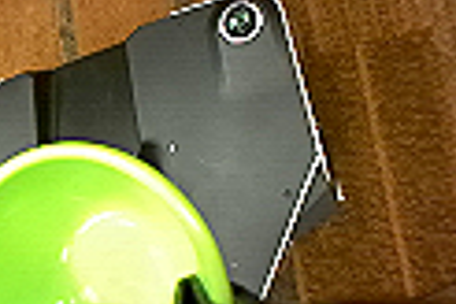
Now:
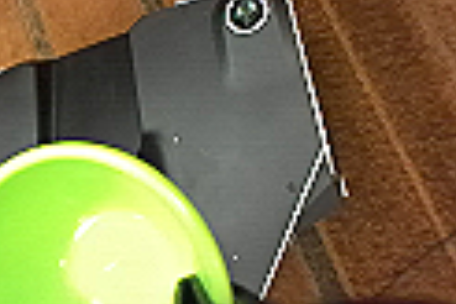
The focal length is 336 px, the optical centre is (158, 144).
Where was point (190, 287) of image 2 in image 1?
on the gripper
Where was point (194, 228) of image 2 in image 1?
on the gripper
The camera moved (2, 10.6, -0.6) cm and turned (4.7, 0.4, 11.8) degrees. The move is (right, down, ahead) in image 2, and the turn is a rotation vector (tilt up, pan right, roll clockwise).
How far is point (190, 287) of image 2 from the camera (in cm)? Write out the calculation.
Match in image 1: it moves with the camera, so can't triangulate
Depth ≈ 12.4 cm
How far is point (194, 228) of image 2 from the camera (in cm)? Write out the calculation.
Match in image 1: it moves with the camera, so can't triangulate
Depth ≈ 13.4 cm
